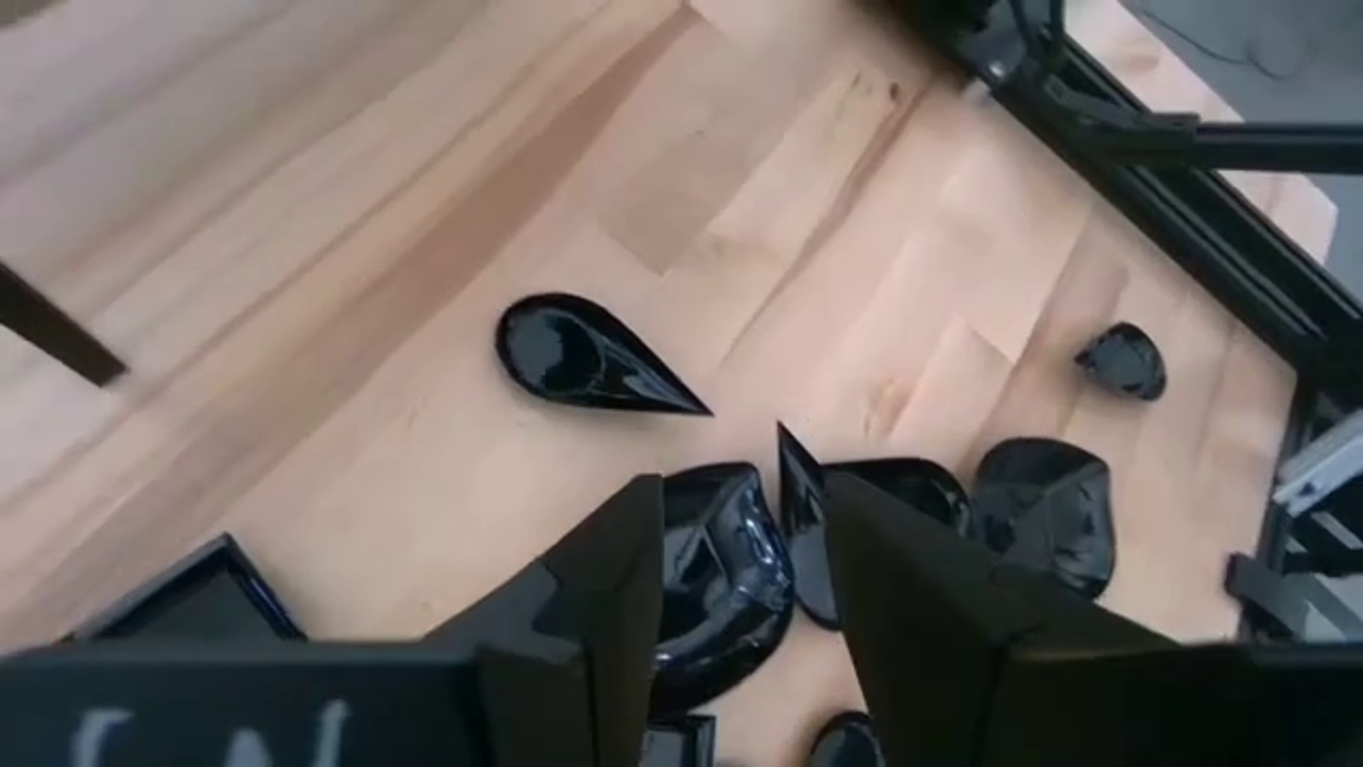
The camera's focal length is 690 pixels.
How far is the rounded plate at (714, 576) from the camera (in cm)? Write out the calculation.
Real span ≈ 9.1 cm
Edges: (720, 693), (735, 464)
Apparent span = √((735 - 720)² + (693 - 464)²) = 229 px
Depth = focal length · real span / apparent span = 690 · 9.1 / 229 = 27.4 cm
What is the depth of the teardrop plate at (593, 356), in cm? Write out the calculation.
Real span ≈ 4.2 cm
Edges: (597, 408), (612, 315)
Apparent span = √((612 - 597)² + (408 - 315)²) = 94 px
Depth = focal length · real span / apparent span = 690 · 4.2 / 94 = 30.8 cm
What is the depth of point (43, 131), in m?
0.26
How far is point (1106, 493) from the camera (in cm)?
35.8
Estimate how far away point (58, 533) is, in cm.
23.2
